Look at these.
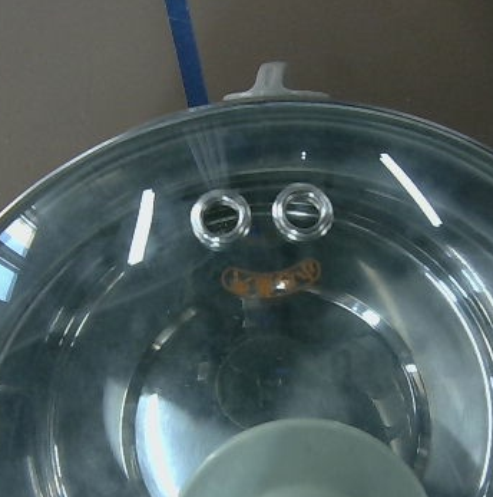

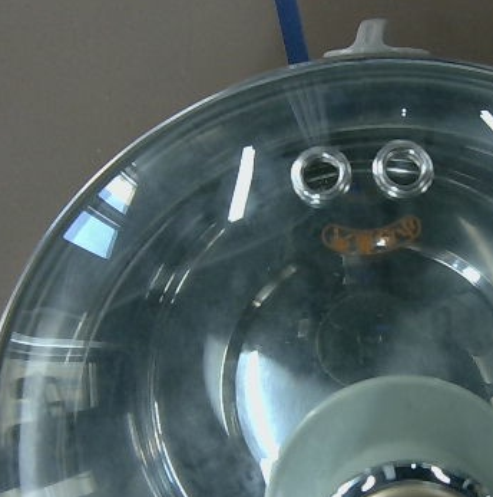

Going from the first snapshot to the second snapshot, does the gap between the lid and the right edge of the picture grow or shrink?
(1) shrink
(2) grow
1
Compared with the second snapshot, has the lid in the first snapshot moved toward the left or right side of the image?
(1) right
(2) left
2
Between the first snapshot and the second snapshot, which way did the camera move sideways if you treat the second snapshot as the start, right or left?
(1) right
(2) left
1
